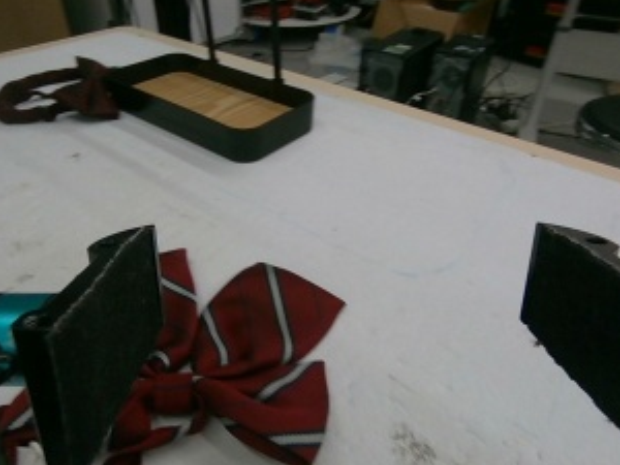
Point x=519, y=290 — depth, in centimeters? 25.8 centimeters
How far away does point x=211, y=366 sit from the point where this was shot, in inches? 8.1 inches
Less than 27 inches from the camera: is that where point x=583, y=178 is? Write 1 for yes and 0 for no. 1
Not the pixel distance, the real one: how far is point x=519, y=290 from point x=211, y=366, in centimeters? 17.5 centimeters
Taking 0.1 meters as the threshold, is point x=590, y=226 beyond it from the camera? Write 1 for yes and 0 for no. 1
